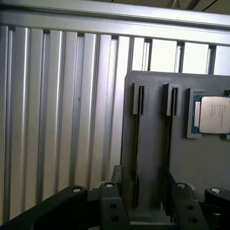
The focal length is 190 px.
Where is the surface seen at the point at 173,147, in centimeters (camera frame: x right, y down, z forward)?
(7.1, 4.0, 22.6)

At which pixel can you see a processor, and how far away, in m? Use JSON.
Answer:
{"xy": [215, 115], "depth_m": 0.209}

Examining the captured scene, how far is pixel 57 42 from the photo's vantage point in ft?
0.751

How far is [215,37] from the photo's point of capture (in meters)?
0.225

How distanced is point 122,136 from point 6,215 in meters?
0.180

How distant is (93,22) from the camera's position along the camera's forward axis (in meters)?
0.227

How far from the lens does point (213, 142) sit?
0.737 ft

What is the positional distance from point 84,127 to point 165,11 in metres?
0.171

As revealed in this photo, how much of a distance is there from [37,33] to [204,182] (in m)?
0.272

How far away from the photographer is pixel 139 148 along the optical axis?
0.747ft

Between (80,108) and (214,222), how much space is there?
0.602 ft

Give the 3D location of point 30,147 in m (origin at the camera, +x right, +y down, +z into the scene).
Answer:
(-0.103, 0.040, 0.237)

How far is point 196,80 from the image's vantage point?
0.221 metres

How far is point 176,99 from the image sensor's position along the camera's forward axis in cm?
20.0

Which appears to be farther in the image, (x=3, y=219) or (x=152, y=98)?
(x=3, y=219)

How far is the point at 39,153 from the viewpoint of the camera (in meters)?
0.239
